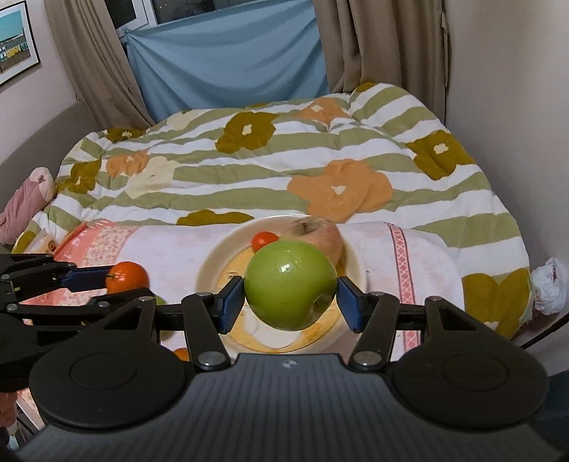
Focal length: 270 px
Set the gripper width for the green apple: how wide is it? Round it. 4 centimetres, roughly.
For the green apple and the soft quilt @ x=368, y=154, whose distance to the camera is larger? The soft quilt sits farther back.
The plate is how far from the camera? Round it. Maybe 27 centimetres.
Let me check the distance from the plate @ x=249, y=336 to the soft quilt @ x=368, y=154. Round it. ~63 centimetres
